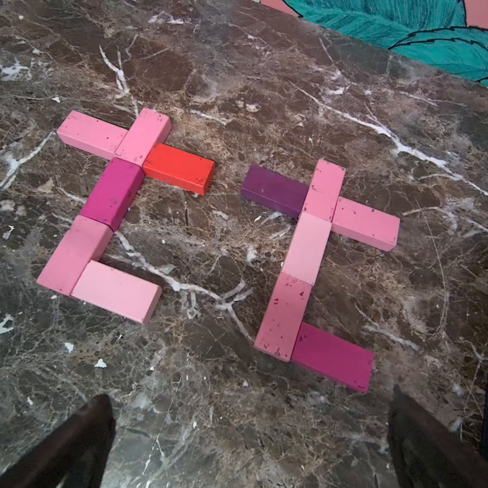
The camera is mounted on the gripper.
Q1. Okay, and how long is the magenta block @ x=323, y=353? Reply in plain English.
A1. At full length, the magenta block @ x=323, y=353 measures close to 6.1 cm.

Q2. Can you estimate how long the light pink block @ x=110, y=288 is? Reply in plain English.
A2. Physically, the light pink block @ x=110, y=288 is about 6.3 cm in length.

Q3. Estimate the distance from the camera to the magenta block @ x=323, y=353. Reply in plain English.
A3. The photo places the magenta block @ x=323, y=353 at a depth of 21.1 cm.

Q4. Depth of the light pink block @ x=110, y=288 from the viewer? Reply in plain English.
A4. From where the picture was taken, the light pink block @ x=110, y=288 is about 21.4 cm away.

